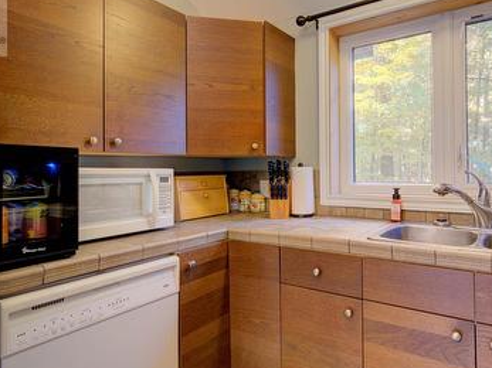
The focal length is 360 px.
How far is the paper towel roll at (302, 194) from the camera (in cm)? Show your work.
Opposite edges: (302, 165), (303, 216)
Actual size ≈ 29.2 cm
Apparent size = sqrt((303 - 302)^2 + (216 - 165)^2) = 51 px
Distance from the camera = focal length * actual size / apparent size = 360 * 29.2 / 51 = 206.1 cm
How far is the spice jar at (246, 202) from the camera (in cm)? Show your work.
Opposite edges: (245, 190), (244, 212)
Actual size ≈ 14.4 cm
Apparent size = sqrt((245 - 244)^2 + (212 - 190)^2) = 22 px
Distance from the camera = focal length * actual size / apparent size = 360 * 14.4 / 22 = 235.6 cm
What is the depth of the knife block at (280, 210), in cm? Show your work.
Opposite edges: (267, 209), (289, 209)
Actual size ≈ 12.3 cm
Apparent size = 289 - 267 = 22 px
Distance from the camera = focal length * actual size / apparent size = 360 * 12.3 / 22 = 201.3 cm
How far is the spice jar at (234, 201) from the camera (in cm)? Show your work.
Opposite edges: (233, 188), (234, 212)
Actual size ≈ 15.9 cm
Apparent size = sqrt((234 - 233)^2 + (212 - 188)^2) = 24 px
Distance from the camera = focal length * actual size / apparent size = 360 * 15.9 / 24 = 238.5 cm
